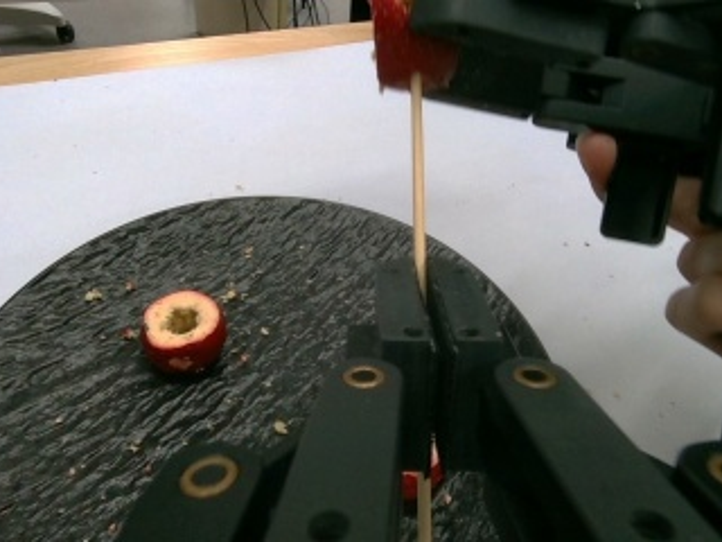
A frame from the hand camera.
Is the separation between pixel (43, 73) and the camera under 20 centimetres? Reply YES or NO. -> NO
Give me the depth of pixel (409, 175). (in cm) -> 32.4 centimetres
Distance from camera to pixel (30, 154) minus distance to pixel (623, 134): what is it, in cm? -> 14.0 centimetres
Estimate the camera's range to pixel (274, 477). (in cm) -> 6.4 centimetres
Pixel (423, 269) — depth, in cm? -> 10.4 centimetres
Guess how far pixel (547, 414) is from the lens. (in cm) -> 6.2 centimetres
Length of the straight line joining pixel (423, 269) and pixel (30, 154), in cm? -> 27.0 centimetres
